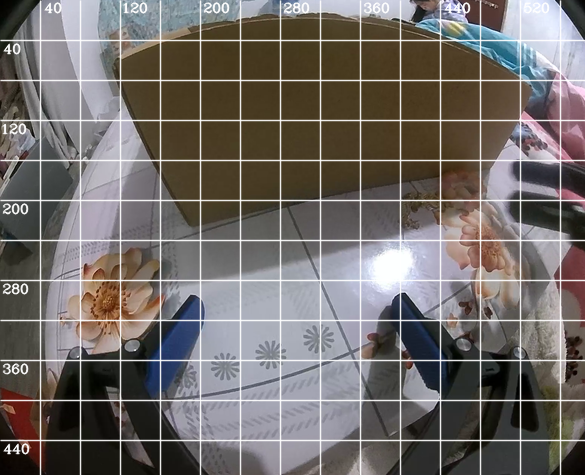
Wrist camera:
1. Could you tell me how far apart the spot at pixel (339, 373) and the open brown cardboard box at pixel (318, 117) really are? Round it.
12 centimetres
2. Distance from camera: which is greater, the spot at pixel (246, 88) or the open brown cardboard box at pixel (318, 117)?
the open brown cardboard box at pixel (318, 117)
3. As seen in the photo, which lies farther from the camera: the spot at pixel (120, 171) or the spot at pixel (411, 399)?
the spot at pixel (120, 171)
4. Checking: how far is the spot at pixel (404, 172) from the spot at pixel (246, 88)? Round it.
13 centimetres
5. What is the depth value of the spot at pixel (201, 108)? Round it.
8 centimetres
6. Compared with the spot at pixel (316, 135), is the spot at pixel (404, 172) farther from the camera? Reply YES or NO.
YES
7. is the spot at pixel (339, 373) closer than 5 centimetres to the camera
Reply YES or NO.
NO
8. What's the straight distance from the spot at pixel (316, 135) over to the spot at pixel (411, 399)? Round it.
14 centimetres
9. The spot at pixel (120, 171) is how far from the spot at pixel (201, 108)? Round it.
18 centimetres
